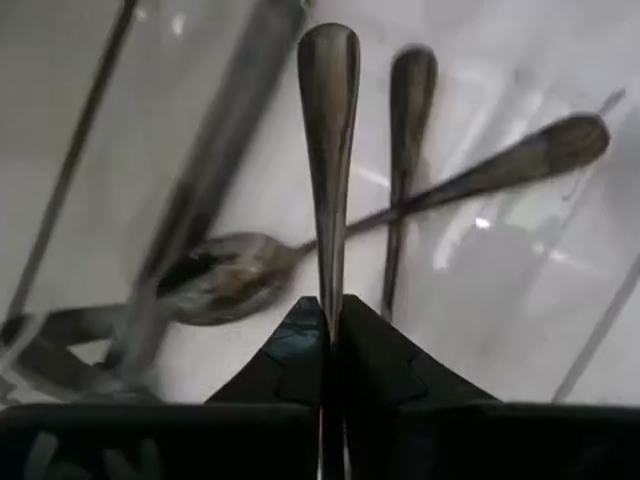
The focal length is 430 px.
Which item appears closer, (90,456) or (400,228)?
(90,456)

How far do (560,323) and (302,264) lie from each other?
0.110m

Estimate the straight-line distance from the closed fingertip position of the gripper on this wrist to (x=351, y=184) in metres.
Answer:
0.103

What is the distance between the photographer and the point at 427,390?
0.061 meters

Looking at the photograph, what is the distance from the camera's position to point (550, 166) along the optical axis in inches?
6.91

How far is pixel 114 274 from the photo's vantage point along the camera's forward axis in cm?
25.8

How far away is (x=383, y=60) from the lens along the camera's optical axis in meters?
0.198

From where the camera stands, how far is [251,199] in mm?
222

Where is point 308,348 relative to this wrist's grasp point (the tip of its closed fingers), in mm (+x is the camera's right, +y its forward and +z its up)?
(-4, -36, 1)

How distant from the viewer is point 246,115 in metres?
0.219

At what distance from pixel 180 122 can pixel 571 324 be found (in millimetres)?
214

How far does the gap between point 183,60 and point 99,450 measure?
0.248m

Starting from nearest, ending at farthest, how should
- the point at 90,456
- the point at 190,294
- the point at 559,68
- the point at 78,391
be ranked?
the point at 90,456, the point at 559,68, the point at 190,294, the point at 78,391

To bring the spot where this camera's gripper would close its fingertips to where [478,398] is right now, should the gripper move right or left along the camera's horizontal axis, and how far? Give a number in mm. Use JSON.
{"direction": "right", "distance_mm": 19}

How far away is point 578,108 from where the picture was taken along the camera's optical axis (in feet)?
0.565

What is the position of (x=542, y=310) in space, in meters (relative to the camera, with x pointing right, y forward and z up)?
(0.088, 0.178, -0.028)

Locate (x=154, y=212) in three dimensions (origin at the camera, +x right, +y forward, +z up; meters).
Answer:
(-0.097, 0.245, 0.016)

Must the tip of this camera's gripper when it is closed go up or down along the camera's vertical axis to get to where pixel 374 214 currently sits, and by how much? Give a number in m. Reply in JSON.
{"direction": "up", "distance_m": 0.032}

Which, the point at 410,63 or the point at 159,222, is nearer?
the point at 410,63

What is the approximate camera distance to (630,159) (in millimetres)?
169

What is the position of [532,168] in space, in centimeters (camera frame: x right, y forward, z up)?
(8.3, 17.7, 2.8)

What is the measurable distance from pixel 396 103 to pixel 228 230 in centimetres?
10.3

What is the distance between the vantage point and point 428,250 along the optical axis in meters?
0.191

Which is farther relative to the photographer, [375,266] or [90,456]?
[375,266]

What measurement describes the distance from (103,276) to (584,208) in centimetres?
25.7

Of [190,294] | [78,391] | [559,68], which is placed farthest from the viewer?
[78,391]

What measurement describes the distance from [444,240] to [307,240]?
0.063 meters
